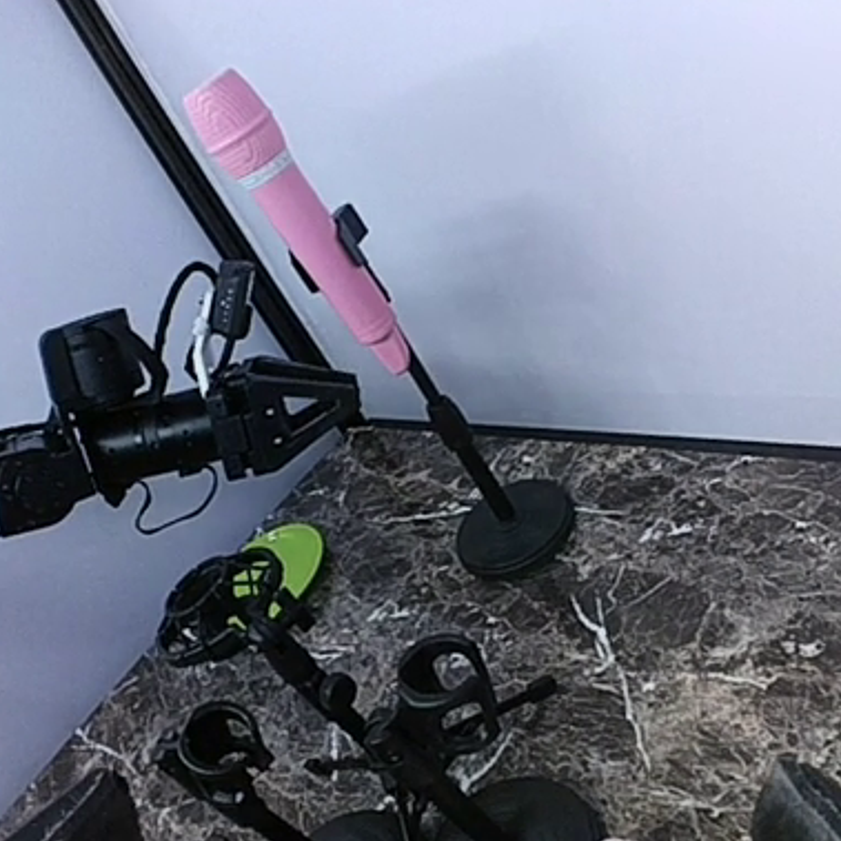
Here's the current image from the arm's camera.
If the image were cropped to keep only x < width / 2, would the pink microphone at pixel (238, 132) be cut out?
no
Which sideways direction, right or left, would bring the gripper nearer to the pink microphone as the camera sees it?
left
